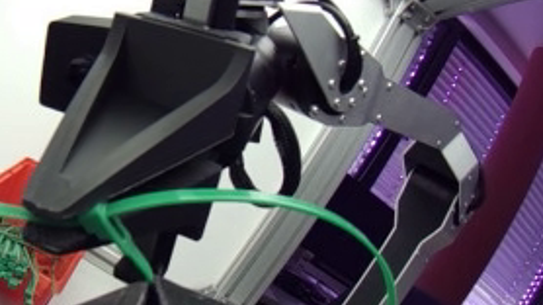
Along the depth axis, pixel (194, 212) lies beyond pixel (84, 85) by 0.04 m.
The distance from the camera to pixel (61, 94) comes out to 0.18 m.
Pixel (334, 255) has a depth from the camera of 2.06 m.
Seen from the camera, pixel (526, 171) lies at a depth of 2.30 m.
The segment joining pixel (483, 28) and pixel (84, 85) has a length of 2.95 m.
